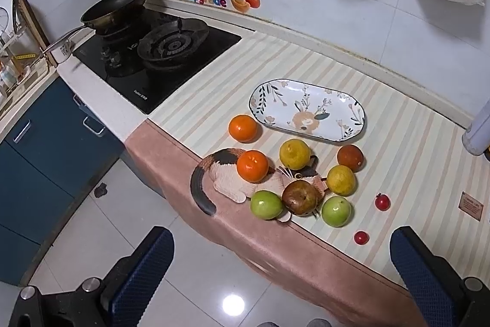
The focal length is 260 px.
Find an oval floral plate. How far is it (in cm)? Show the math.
Pixel: (292, 106)
Edges: (251, 96), (364, 123)
Span in pixels = √((364 − 251)² + (123 − 96)²) = 116 px
Actual span ≈ 27.5 cm
Distance from the camera = focal length × actual span ÷ span in pixels = 260 × 27.5 ÷ 116 = 61.6 cm
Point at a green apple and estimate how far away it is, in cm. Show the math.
Pixel: (337, 208)
Edges: (329, 225), (343, 197)
Span in pixels = √((343 − 329)² + (225 − 197)²) = 31 px
Actual span ≈ 5.6 cm
Distance from the camera = focal length × actual span ÷ span in pixels = 260 × 5.6 ÷ 31 = 47.0 cm
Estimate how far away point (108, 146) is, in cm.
130.7
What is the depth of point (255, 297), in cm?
106.2
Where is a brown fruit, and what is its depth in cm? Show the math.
Pixel: (349, 156)
Edges: (338, 150), (363, 162)
Span in pixels = √((363 − 338)² + (162 − 150)²) = 28 px
Actual span ≈ 5.6 cm
Distance from the camera = focal length × actual span ÷ span in pixels = 260 × 5.6 ÷ 28 = 52.0 cm
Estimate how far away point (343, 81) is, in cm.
69.1
